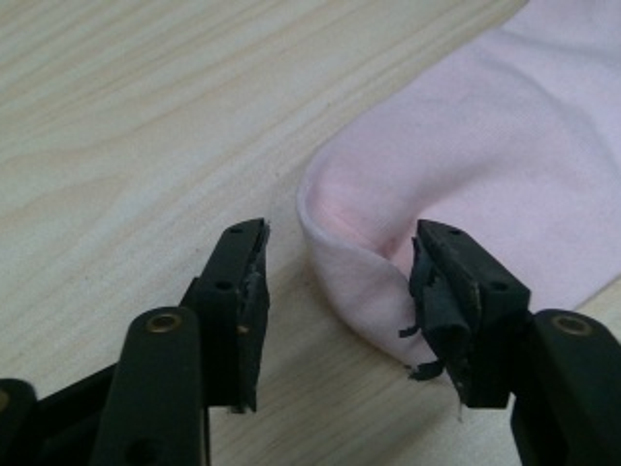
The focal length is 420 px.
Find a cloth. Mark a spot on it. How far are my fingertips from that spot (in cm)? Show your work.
Where the fingertips would meet: at (340, 261), depth ~ 11.4 cm
Cloth: at (540, 146), depth ~ 10.3 cm
Ahead = object depth - fingertip depth = 10.3 - 11.4 = -1.1 cm
Right of the fingertips ~ 4.8 cm
Down from the fingertips ~ -2.9 cm
Distance = sqrt(ahead**2 + right**2 + down**2) = sqrt((-1.1)**2 + 4.8**2 + (-2.9)**2) = 5.7 cm
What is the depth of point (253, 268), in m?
0.086
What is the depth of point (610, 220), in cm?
11.6
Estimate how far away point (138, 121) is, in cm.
13.7
